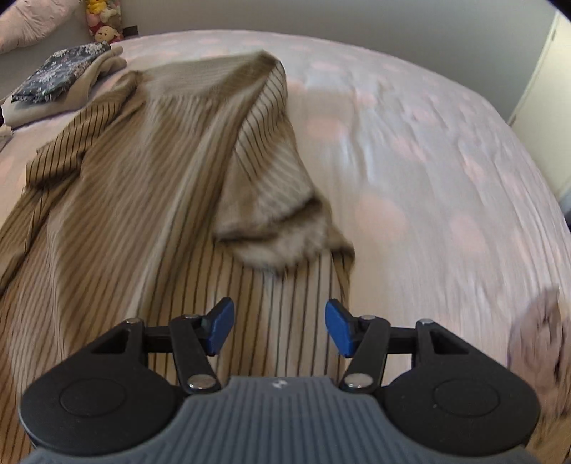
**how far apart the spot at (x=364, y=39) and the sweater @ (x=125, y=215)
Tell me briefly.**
Looks like 172.4 cm.

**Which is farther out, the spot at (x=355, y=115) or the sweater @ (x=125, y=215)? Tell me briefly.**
Probably the spot at (x=355, y=115).

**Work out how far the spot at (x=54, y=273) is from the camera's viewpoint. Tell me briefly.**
Roughly 21.5 cm.

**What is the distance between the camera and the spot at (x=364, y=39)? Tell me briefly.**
The camera is 126.7 cm from the spot at (x=364, y=39).

